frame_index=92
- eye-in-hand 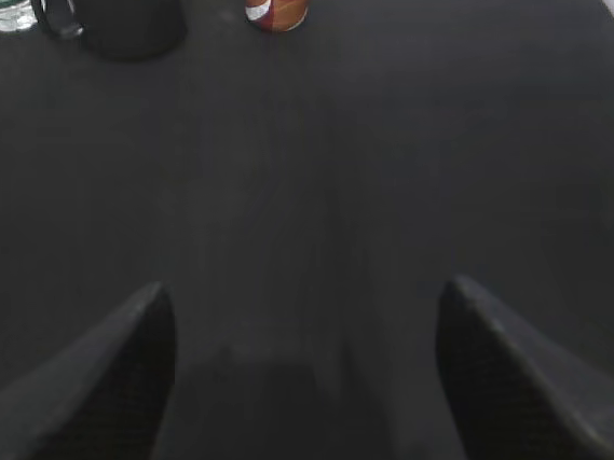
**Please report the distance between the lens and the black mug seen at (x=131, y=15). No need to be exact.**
40 cm

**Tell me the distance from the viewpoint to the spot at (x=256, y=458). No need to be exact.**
27 cm

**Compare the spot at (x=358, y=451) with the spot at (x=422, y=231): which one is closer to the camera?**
The spot at (x=358, y=451)

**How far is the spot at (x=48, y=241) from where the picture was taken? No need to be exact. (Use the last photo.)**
34 cm

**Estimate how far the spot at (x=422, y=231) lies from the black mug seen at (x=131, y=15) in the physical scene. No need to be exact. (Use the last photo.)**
27 cm

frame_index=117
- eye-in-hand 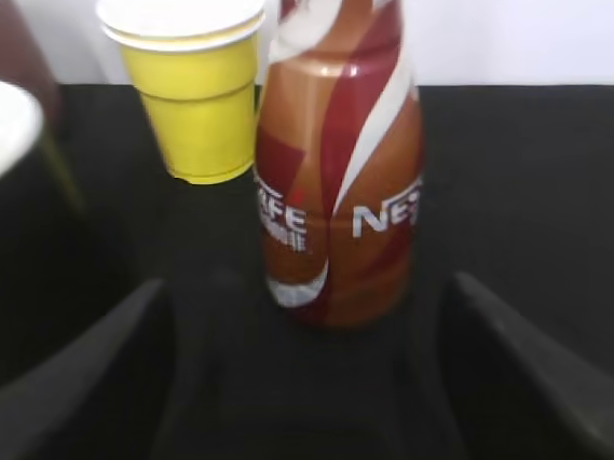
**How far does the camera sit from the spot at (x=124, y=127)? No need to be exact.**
38 cm

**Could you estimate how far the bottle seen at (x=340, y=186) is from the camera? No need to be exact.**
16 cm

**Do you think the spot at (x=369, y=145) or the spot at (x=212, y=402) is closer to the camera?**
The spot at (x=369, y=145)

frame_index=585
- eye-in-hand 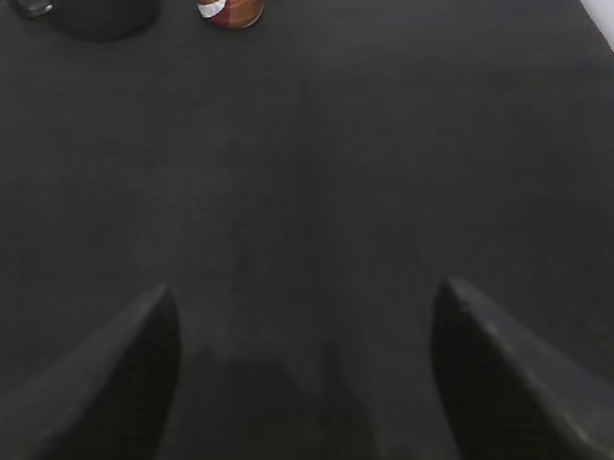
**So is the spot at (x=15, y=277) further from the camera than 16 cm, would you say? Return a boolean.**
True

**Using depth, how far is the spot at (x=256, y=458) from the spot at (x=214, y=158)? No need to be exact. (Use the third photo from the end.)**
20 cm

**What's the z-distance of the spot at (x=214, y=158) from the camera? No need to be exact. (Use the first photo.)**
38 cm

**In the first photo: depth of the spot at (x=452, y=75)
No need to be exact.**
42 cm

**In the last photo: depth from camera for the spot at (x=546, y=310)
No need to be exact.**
30 cm

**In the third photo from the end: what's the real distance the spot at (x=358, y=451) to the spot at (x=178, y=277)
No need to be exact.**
14 cm

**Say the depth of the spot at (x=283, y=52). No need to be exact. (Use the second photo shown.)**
15 cm

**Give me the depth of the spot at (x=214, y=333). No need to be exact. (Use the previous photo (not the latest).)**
25 cm

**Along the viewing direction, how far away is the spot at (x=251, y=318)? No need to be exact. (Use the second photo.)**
25 cm

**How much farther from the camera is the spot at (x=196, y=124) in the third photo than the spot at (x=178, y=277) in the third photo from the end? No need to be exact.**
5 cm

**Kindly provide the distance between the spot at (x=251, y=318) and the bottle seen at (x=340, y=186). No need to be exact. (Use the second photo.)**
11 cm

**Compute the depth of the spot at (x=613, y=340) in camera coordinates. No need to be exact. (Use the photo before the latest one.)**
23 cm

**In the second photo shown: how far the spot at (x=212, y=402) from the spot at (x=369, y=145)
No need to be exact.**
13 cm

